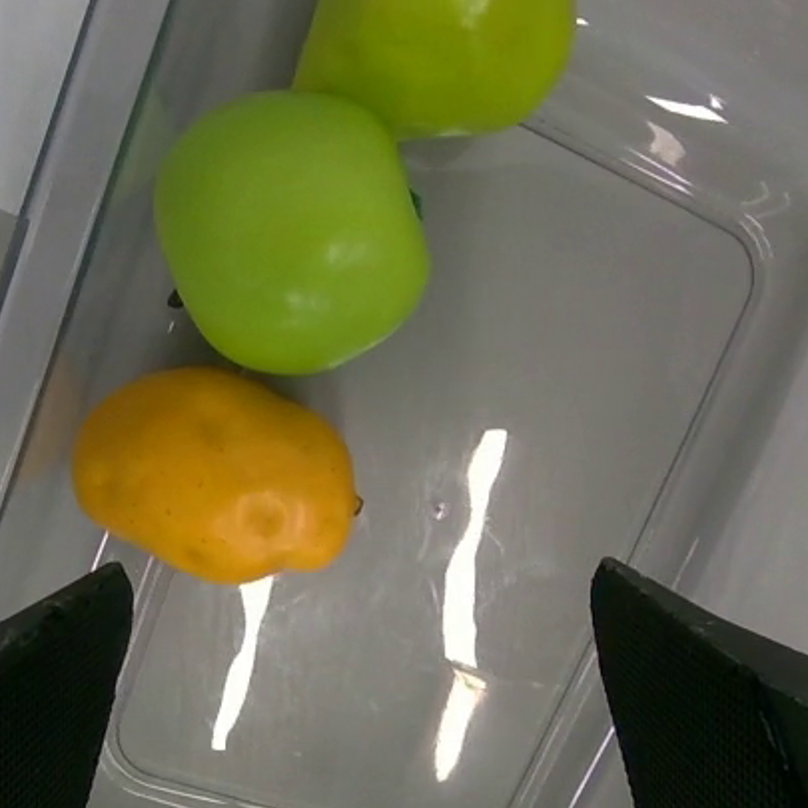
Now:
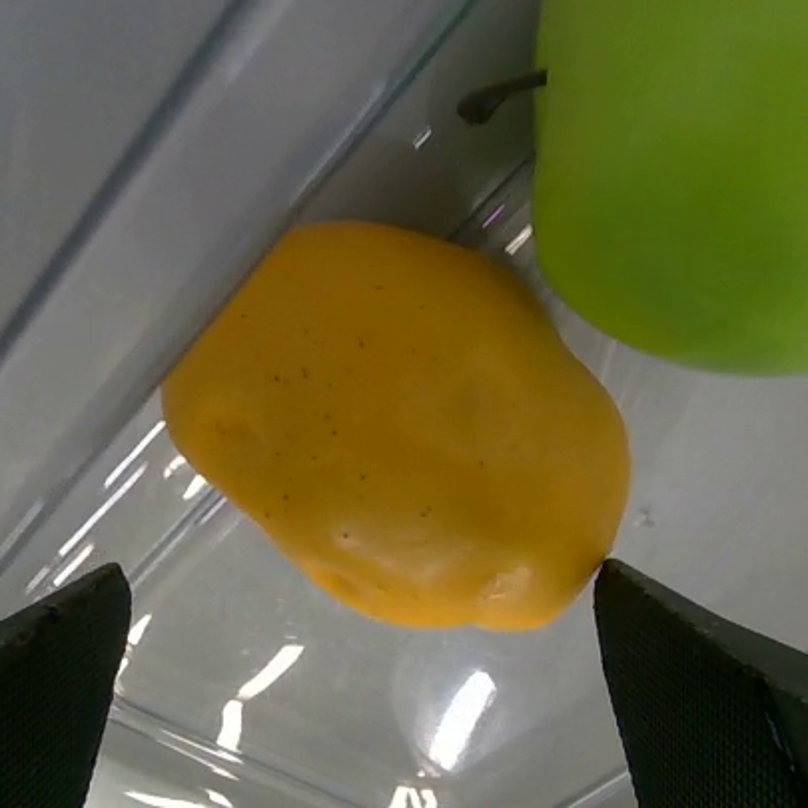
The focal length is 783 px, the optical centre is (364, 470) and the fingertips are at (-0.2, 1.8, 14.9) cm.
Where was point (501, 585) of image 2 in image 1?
[282, 526]
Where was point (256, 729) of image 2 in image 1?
[234, 768]
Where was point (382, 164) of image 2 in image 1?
[155, 345]
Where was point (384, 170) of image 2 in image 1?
[158, 348]
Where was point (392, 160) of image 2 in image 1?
[159, 341]
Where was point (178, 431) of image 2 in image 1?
[80, 496]
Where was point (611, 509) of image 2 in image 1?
[330, 463]
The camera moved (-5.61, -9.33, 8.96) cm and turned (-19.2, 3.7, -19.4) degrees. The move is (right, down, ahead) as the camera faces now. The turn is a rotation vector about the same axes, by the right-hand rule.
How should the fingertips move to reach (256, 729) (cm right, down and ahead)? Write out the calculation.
In image 1: (234, 768)
Lens distortion: small
Corrected for the turn = (234, 768) rotated by (19.2, -3.7, 19.4) degrees = (145, 435)
Shift in y = 435 - 729 = -294 px
Pixels from centre = 435 - 470 = -35 px
Depth = (focal length * move down - pixels from centre * move ahead) / shift = (783 * (-9.33) - (-35) * 8.96) / (-294) = (-7305.39 - (-313.6)) / (-294) = -6991.79 / (-294) = 23.8 cm
Right of the camera = (x - centre x) * depth / focal length = (256 - 364) * 23.8 / 783 = -3.3 cm
Down from the camera = (y - centre y) * depth / focal length = (729 - 470) * 23.8 / 783 = 7.9 cm
Offset = (right, down, depth) - fingertips = (-3.3, 7.9, 23.8) - (-0.2, 1.8, 14.9) = (-3.1, 6.1, 8.9) cm
Between the fingers? no
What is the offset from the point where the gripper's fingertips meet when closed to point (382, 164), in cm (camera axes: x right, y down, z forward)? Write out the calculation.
In image 1: (155, 345)
Lens distortion: small
Corrected for the turn = (155, 345) rotated by (19.2, -3.7, 19.4) degrees = (178, -38)
Shift in x = 178 - 382 = -204 px
Pixels from centre = 178 - 364 = -186 px
Depth = (focal length * move right - pixels from centre * move ahead) / shift = (783 * (-5.61) - (-186) * 8.96) / (-204) = (-4392.63 - (-1666.56)) / (-204) = -2726.07 / (-204) = 13.4 cm
Right of the camera = (x - centre x) * depth / focal length = (382 - 364) * 13.4 / 783 = 0.3 cm
Down from the camera = (y - centre y) * depth / focal length = (164 - 470) * 13.4 / 783 = -5.2 cm
Offset = (right, down, depth) - fingertips = (0.3, -5.2, 13.4) - (-0.2, 1.8, 14.9) = (0.5, -7.0, -1.5) cm
Between the fingers? no
